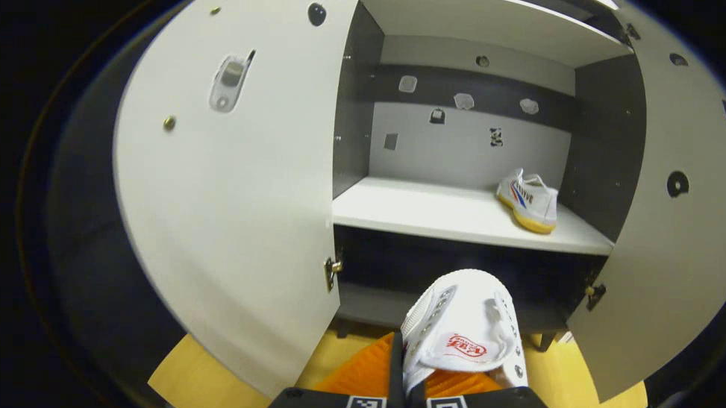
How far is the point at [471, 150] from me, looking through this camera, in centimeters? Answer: 50.6
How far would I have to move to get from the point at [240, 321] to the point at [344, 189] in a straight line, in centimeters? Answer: 31.7
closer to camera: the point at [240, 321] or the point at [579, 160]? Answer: point at [240, 321]
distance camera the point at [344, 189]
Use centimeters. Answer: 43.8
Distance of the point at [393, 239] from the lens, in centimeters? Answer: 62.3
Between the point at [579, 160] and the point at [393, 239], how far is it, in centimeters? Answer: 52.8
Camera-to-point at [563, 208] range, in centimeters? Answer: 40.8
